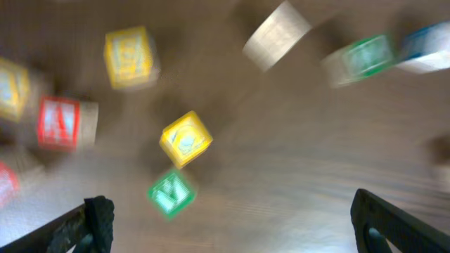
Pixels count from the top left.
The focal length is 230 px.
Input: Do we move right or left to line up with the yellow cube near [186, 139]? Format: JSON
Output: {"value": "left"}
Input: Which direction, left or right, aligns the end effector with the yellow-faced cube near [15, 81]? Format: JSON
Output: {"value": "left"}
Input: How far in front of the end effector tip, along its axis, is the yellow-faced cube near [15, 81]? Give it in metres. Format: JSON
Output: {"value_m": 0.10}
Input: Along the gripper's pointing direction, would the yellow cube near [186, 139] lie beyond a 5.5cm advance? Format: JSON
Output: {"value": true}
